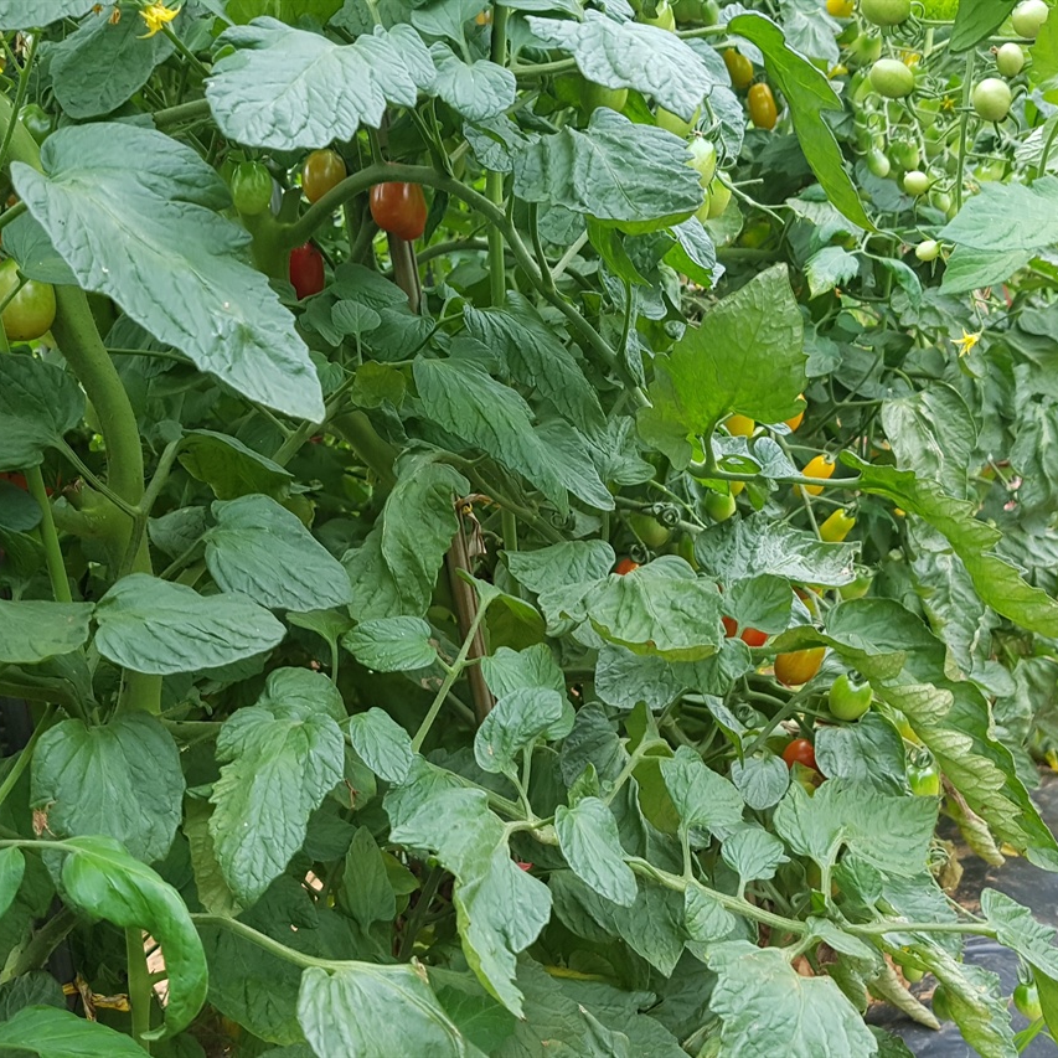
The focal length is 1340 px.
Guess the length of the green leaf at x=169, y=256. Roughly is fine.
116 millimeters.

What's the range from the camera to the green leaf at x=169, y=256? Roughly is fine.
400 millimeters.

